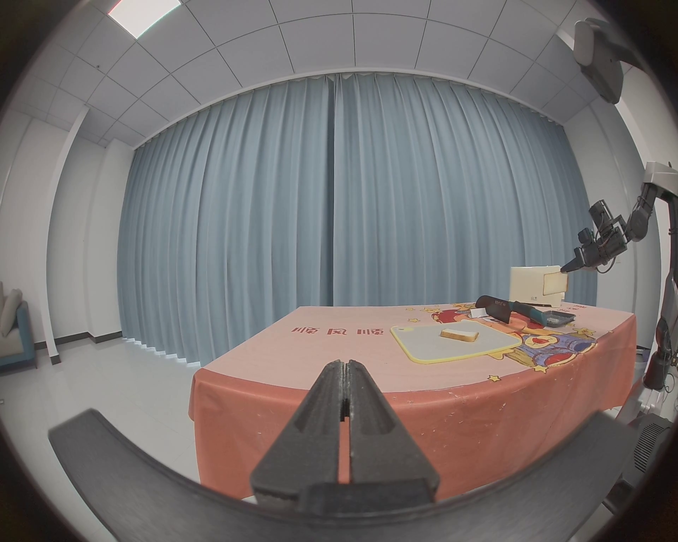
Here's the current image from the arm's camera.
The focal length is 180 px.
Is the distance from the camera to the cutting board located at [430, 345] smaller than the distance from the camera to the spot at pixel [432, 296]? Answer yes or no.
yes
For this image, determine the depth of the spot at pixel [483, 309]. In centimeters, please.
47.6 cm
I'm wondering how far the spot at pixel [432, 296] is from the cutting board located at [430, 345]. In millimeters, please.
973 mm
